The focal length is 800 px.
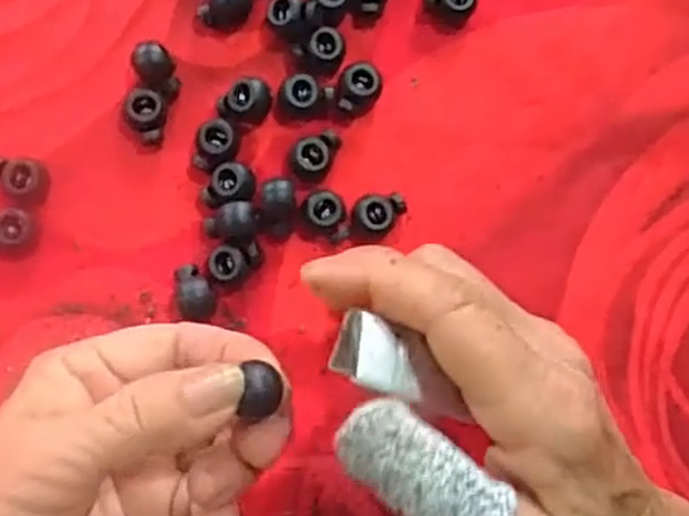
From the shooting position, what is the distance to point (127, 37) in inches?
11.25

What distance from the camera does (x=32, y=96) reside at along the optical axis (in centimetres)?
28.1

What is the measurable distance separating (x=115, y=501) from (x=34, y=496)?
0.047 m

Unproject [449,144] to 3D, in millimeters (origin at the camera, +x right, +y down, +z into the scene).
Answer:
(38, -41, 291)

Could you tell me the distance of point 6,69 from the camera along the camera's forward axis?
0.279 meters

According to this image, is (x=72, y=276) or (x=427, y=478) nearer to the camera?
(x=427, y=478)

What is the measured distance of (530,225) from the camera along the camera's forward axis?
293 millimetres

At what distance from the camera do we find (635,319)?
29.7 cm

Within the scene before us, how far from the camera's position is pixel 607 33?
30.3 cm

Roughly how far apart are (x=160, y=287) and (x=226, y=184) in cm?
4.3

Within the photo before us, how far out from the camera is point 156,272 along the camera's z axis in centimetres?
28.2

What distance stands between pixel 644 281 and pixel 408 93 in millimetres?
112

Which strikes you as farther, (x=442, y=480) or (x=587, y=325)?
(x=587, y=325)

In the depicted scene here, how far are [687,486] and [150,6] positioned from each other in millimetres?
259

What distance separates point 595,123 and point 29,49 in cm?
20.6

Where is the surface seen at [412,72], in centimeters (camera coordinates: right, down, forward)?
(2.5, -6.8, 29.4)

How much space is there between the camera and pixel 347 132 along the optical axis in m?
0.288

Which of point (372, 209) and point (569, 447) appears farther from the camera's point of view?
point (372, 209)

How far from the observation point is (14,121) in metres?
0.279

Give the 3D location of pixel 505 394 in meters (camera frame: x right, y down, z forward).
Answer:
(0.040, 0.034, 0.201)

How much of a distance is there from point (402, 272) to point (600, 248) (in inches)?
4.71
